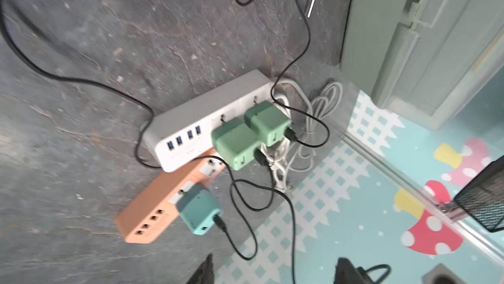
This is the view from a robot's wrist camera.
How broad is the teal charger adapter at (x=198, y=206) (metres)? roughly 0.051 m
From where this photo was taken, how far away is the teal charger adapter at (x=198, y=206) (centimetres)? roughly 28.2 cm
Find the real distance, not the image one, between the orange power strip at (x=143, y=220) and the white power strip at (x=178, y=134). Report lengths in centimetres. roughly 11.5 cm
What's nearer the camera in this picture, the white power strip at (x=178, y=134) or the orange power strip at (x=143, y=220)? the white power strip
